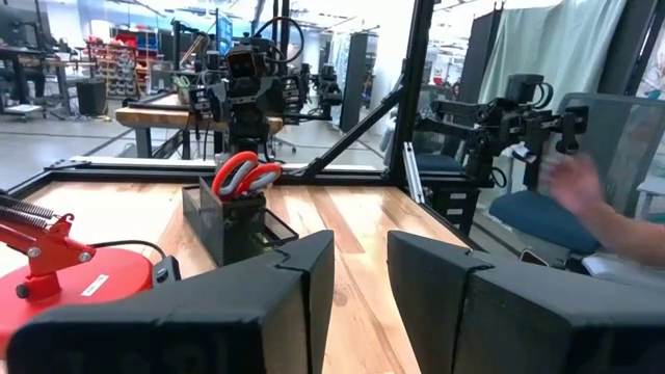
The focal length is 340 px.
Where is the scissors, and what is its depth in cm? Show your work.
Location: (255, 176)
Opposite edges: (212, 185), (269, 163)
Size in the image = √((269 - 212)² + (185 - 163)²) = 61 px
Actual size ≈ 7.3 cm
Distance from the camera = focal length × actual size / size in the image = 340 × 7.3 / 61 = 40.7 cm
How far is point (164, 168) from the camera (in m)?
0.750
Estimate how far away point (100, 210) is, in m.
0.557
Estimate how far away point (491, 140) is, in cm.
85.4
